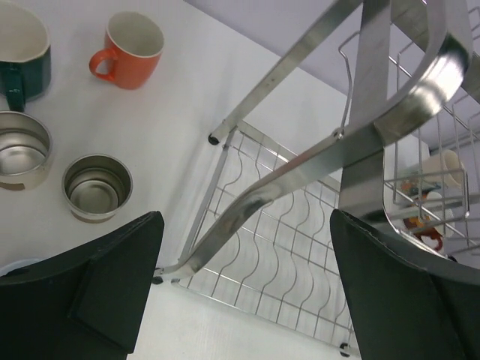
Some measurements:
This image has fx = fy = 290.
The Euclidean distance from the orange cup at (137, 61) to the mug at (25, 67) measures 14 cm.
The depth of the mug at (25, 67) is 33 cm.
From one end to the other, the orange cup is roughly 11 cm.
